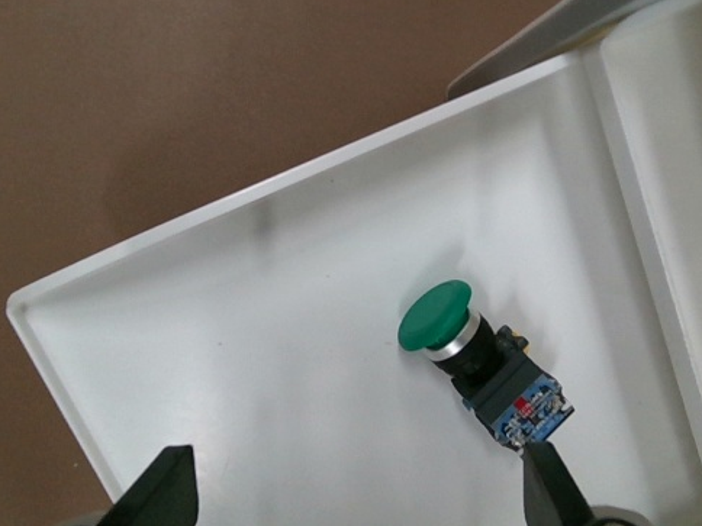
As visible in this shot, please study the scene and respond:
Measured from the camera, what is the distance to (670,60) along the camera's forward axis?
16.7 centimetres

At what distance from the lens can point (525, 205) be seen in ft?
0.835

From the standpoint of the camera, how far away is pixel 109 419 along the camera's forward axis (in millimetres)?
248

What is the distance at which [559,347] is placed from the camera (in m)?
0.265

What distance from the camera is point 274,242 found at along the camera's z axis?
246 mm

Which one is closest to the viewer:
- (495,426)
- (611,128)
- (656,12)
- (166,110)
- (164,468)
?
(164,468)

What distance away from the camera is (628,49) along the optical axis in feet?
0.554

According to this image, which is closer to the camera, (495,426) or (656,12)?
(656,12)

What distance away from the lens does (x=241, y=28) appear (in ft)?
1.009

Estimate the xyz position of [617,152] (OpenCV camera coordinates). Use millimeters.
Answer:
(92, -38, 186)

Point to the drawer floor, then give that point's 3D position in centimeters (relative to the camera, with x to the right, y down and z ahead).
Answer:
(248, 378), at (-4.5, 5.1, 25.3)

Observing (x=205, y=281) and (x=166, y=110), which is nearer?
(x=205, y=281)

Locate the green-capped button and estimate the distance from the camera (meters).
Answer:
(438, 318), 0.227 meters

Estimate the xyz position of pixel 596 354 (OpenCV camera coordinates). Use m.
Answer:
(0.121, 0.045, 0.268)

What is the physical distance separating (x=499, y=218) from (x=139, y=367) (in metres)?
0.171

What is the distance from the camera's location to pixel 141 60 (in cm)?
30.4

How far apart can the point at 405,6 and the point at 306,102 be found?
79 mm

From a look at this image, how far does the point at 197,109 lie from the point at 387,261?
5.62 inches

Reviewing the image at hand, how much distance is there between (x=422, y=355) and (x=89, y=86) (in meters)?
0.223
